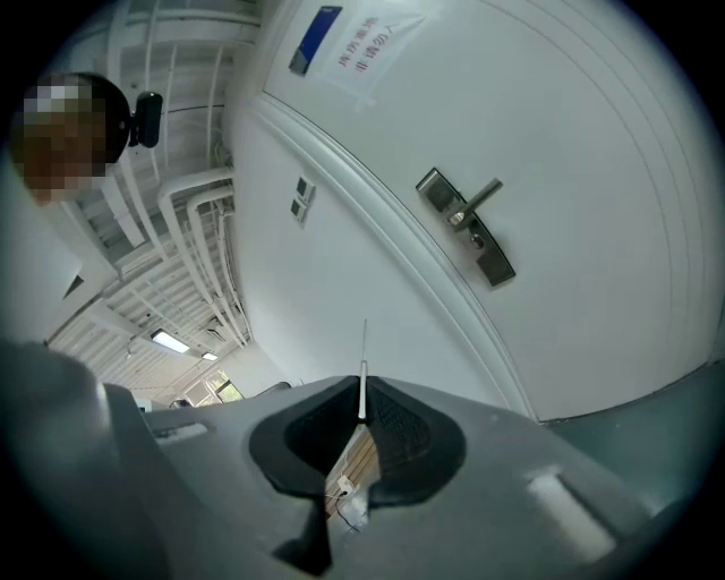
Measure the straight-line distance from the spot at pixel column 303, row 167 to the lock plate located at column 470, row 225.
61.3 centimeters

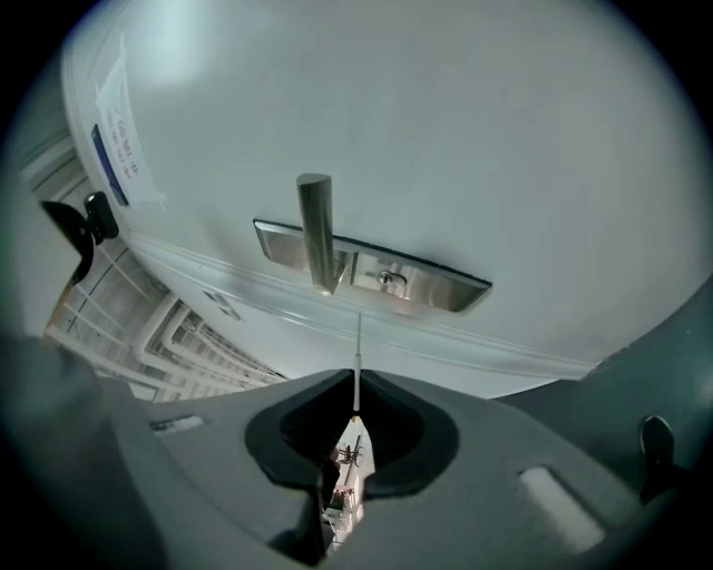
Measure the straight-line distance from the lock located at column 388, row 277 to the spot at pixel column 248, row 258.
25.0 centimeters

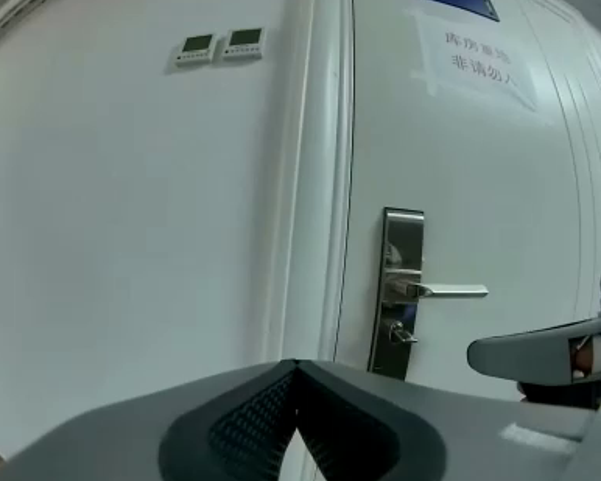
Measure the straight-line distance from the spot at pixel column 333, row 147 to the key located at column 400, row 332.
32.9 centimeters

